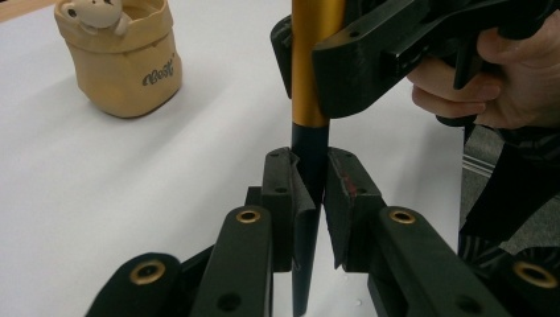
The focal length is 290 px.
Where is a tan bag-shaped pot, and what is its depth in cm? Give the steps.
Position in the image: (127, 64)
Endpoints: (75, 63), (173, 43)
Apparent size = sqrt((173 - 75)**2 + (63 - 43)**2) = 100 px
Real size ~ 7.3 cm
Depth = focal length * real size / apparent size = 290 * 7.3 / 100 = 21.2 cm
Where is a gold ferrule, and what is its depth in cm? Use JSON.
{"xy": [317, 15], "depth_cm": 8.4}
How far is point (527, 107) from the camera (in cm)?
16.8
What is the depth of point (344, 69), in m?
0.08
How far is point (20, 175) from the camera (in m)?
0.20
